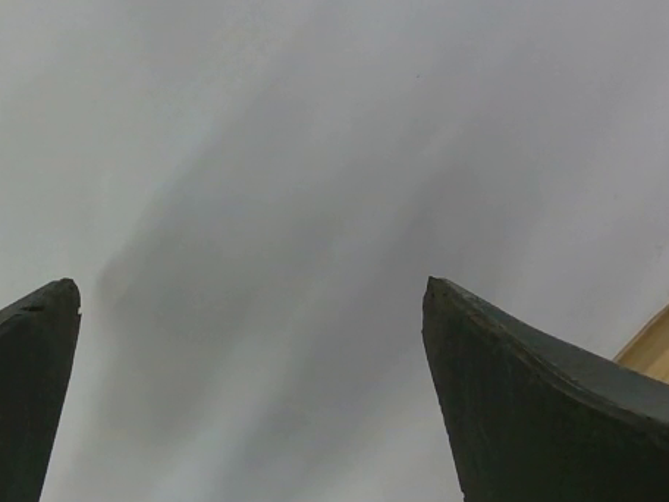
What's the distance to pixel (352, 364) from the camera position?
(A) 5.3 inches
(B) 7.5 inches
B
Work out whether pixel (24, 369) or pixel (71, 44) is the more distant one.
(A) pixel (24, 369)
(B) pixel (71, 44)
B
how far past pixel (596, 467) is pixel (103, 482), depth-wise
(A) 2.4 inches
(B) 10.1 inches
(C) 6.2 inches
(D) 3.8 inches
D
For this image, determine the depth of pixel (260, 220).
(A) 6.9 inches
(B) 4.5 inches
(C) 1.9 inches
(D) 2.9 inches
A
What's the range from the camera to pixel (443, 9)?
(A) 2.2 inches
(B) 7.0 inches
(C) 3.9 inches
B
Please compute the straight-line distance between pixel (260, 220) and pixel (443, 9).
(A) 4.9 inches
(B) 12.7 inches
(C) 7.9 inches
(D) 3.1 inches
D
